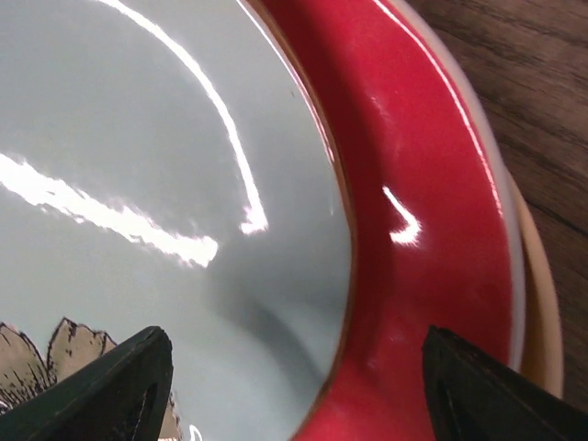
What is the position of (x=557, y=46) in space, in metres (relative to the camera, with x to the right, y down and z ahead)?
(0.079, -0.052, 0.106)

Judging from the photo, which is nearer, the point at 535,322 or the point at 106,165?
the point at 535,322

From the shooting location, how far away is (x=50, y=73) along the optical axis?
0.397ft

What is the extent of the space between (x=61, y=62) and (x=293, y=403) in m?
0.135

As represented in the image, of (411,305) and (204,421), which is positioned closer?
(411,305)

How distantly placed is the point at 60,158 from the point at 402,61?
0.119 meters

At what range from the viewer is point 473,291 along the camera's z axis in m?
0.086

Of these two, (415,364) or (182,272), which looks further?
(182,272)

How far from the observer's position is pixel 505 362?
83mm

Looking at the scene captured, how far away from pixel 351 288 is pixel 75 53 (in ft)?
0.380

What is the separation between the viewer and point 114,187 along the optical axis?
12.4 cm

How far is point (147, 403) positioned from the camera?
0.082 m

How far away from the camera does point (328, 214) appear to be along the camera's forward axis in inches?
3.75

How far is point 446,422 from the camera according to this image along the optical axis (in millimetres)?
81

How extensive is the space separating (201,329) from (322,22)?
0.317 feet

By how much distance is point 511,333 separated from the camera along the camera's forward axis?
0.082m

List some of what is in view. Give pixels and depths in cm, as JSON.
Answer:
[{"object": "red round plate", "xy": [413, 184], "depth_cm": 9.0}, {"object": "peach-tan plate", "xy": [540, 303], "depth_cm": 8.2}]

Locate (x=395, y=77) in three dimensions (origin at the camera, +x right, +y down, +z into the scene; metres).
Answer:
(0.025, -0.034, 0.086)
